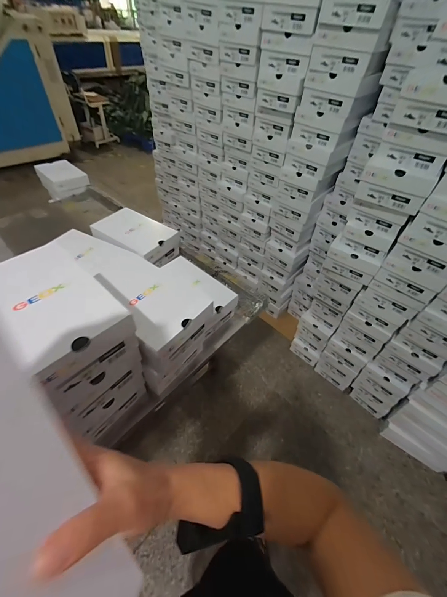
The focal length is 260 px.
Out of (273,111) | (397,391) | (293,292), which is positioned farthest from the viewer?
(293,292)

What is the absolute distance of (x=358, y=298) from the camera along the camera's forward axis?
1099 millimetres

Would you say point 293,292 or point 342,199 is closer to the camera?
point 342,199

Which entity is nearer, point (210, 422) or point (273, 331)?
point (210, 422)

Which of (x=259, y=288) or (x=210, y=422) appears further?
(x=259, y=288)

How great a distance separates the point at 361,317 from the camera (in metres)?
1.131

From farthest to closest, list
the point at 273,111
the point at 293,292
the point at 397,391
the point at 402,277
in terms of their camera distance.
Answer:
the point at 293,292, the point at 397,391, the point at 273,111, the point at 402,277

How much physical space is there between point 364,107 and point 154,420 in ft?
5.208

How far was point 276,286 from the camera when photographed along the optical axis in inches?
63.41

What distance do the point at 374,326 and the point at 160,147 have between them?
1628 millimetres

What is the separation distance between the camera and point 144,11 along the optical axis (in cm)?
125.4

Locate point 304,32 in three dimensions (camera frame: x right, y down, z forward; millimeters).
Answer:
(268, -882, 869)

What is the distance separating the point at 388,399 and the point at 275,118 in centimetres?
135.9

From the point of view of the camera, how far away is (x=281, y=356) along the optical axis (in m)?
1.587

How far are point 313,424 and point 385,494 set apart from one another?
37.8cm

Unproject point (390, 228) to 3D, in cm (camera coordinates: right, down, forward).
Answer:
(57.0, -23.9, 89.5)

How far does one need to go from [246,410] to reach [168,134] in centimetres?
164.0

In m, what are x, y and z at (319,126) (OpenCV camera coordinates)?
(0.369, -0.659, 1.003)

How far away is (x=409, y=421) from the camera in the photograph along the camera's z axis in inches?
45.96

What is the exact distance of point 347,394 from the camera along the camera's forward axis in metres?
1.405

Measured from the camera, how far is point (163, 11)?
1.129 metres

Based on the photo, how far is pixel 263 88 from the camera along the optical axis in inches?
40.96

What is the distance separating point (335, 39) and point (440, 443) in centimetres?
156.9
